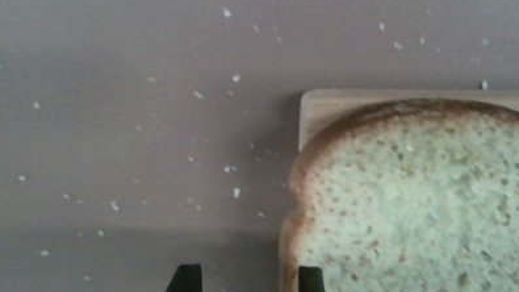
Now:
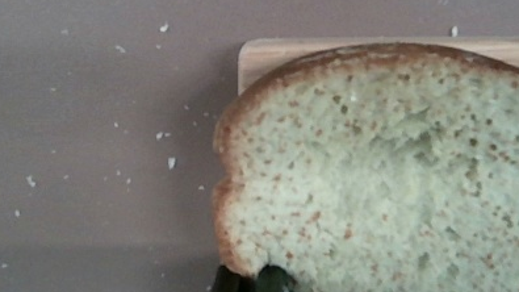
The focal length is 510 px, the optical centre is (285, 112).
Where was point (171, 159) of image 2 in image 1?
[236, 190]
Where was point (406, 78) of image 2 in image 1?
[452, 131]
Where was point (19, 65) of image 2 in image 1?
[110, 106]
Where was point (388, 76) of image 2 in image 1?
[437, 130]
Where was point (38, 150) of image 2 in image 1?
[122, 179]
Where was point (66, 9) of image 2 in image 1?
[153, 61]
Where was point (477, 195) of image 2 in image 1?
[507, 224]
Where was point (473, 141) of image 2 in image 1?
[504, 181]
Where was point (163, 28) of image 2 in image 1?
[236, 78]
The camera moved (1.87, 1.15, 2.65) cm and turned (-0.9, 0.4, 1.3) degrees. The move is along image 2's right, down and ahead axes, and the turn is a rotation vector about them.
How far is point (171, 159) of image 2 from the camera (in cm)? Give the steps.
Same point in image 1: (236, 190)
Lens distortion: small
Corrected for the turn = (236, 190) rotated by (0.9, -0.4, -1.3) degrees = (234, 183)
Shift in x = 234 - 171 = 63 px
Pixels from centre = 234 - 285 = -51 px
Depth = (focal length · move right - pixels from centre · move ahead) / shift = (510 · 1.87 - (-51) · 2.65) / 63 = (953.7 - (-135.15)) / 63 = 1088.85 / 63 = 17.3 cm
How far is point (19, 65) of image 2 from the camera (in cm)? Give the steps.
Same point in image 1: (110, 106)
Lens distortion: small
Corrected for the turn = (110, 106) rotated by (0.9, -0.4, -1.3) degrees = (106, 102)
Shift in x = 106 - 19 = 87 px
Pixels from centre = 106 - 285 = -179 px
Depth = (focal length · move right - pixels from centre · move ahead) / shift = (510 · 1.87 - (-179) · 2.65) / 87 = (953.7 - (-474.35)) / 87 = 1428.05 / 87 = 16.4 cm
